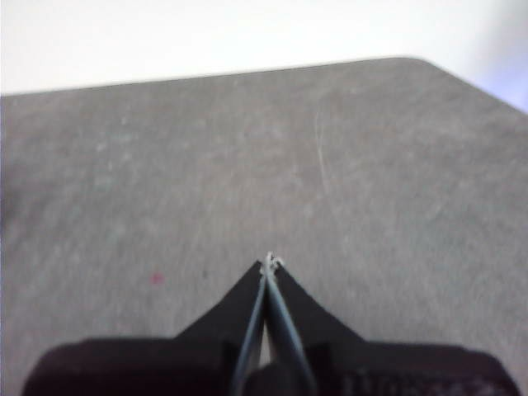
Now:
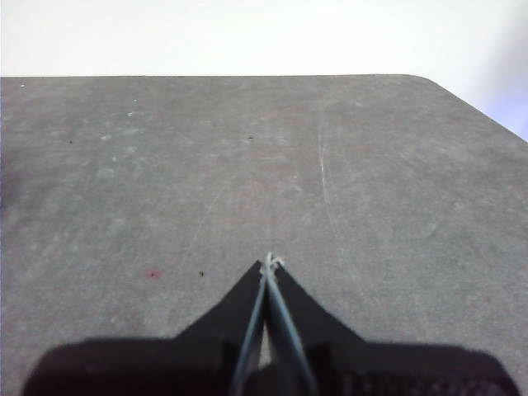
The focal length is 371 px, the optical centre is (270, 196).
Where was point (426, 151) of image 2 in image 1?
[426, 132]
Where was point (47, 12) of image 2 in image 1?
[34, 27]
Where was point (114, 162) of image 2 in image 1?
[110, 171]
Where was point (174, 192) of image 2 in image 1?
[173, 195]
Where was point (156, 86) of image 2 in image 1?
[149, 91]
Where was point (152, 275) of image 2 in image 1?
[155, 279]
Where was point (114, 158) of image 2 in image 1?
[110, 167]
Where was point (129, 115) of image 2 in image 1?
[123, 122]
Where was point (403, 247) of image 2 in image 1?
[408, 231]
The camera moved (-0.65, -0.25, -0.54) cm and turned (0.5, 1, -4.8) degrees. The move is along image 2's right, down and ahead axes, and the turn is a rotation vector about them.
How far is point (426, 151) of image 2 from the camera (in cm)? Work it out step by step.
Same point in image 1: (426, 132)
Lens distortion: small
Corrected for the turn = (426, 132) rotated by (-0.5, -1, 4.8) degrees = (423, 149)
Disparity in x = 423 - 426 = -3 px, too small to triangulate
Depth ≈ 48.7 cm
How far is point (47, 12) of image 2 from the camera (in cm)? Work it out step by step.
Same point in image 1: (34, 27)
Lens distortion: small
Corrected for the turn = (34, 27) rotated by (-0.5, -1, 4.8) degrees = (41, 10)
Disparity in x = 41 - 47 = -6 px, too small to triangulate
Depth ≈ 63.2 cm
